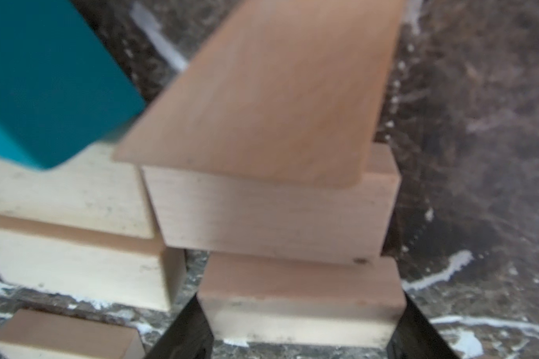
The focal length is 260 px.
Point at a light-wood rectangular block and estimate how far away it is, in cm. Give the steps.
Location: (292, 280)
Edge pixels: (197, 297), (406, 303)
Size in the image = sqrt((406 - 197)^2 + (303 - 297)^2) = 209 px
Physical size ≈ 6.1 cm
Depth = focal length * physical size / size in the image = 260 * 6.1 / 209 = 7.6 cm
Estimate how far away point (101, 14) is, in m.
0.06
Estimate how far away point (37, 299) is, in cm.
12.5
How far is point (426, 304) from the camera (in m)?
0.10
